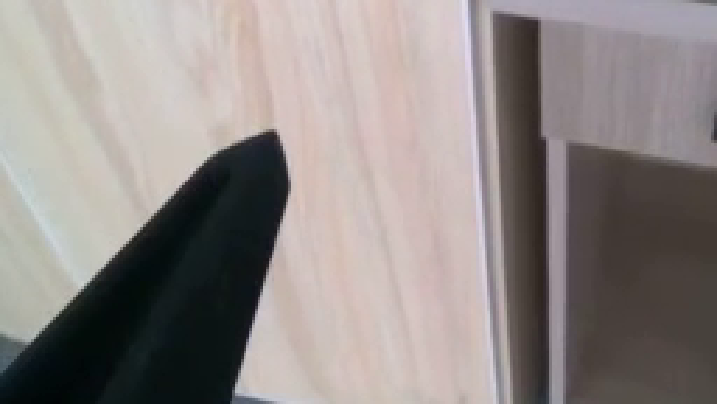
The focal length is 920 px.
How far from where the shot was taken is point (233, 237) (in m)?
0.118

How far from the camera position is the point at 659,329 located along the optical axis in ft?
3.282

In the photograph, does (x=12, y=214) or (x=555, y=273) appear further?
(x=12, y=214)

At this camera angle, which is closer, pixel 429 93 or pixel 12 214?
pixel 429 93

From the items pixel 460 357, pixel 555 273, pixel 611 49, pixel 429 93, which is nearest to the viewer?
pixel 611 49

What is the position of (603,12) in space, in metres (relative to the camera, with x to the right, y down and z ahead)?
(0.146, -0.113, 0.537)

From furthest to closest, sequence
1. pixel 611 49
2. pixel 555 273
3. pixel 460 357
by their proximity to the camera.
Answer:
pixel 460 357
pixel 555 273
pixel 611 49

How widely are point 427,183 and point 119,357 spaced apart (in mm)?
614

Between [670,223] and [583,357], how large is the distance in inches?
8.43

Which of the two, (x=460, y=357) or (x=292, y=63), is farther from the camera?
(x=460, y=357)

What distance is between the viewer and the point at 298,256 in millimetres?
836

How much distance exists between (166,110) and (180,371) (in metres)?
0.666

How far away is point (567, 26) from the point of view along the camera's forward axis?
1.871ft

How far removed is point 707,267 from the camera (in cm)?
103.7

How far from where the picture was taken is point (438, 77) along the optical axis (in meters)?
0.625

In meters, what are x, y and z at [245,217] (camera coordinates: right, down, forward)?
(-0.013, 0.002, 0.122)

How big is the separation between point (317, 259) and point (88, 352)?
28.83 inches

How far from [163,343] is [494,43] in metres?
0.525

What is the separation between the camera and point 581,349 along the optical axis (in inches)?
37.94

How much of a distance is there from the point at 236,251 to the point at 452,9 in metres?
0.484

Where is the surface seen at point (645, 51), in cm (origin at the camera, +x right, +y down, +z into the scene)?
(17.9, -9.4, 55.9)

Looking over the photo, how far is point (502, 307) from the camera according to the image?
2.637 ft

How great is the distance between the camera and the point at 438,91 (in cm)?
63.6
